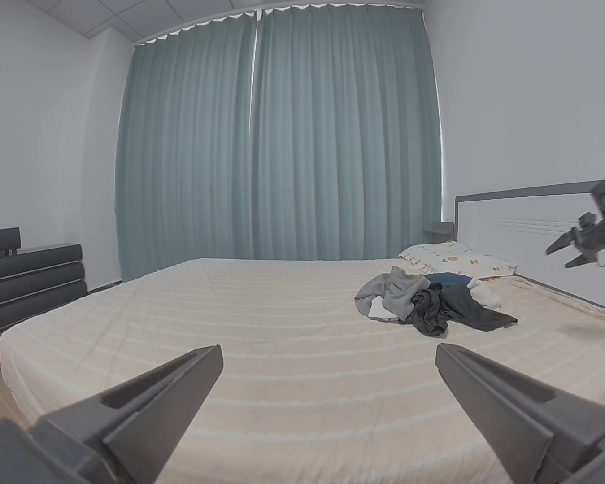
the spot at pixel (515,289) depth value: 0.8 m.
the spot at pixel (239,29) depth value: 1.8 m.
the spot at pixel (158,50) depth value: 2.0 m.
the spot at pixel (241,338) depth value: 0.6 m.
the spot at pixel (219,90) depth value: 1.9 m.
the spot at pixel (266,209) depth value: 2.0 m.
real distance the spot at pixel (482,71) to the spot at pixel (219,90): 2.2 m.
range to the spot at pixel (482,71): 1.0 m.
